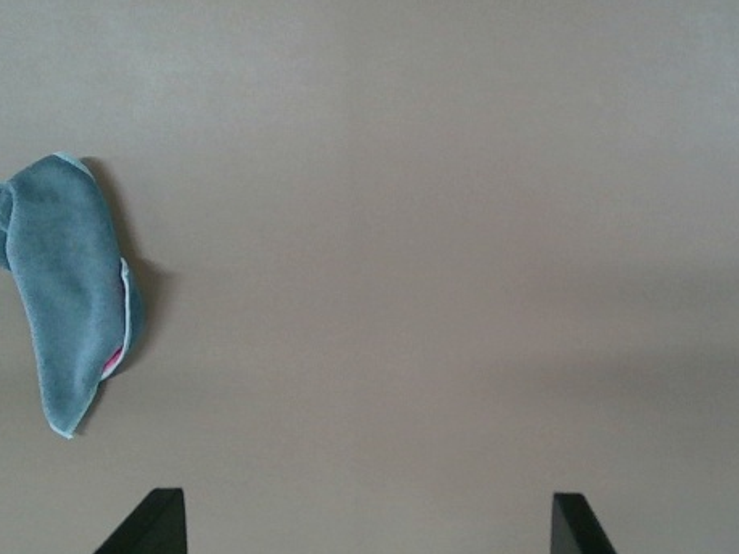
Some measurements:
### how far away is the surface at (432, 242) from the camera in this shot
0.545 meters

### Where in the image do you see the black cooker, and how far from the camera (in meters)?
not in this picture

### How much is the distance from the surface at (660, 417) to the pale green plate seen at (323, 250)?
can't see any pale green plate

### Find the towel. Give the pixel, then the depth in meters.
(70, 293), 0.562 meters

### So how far is the surface at (385, 8) from the surface at (332, 545)?
0.495 meters

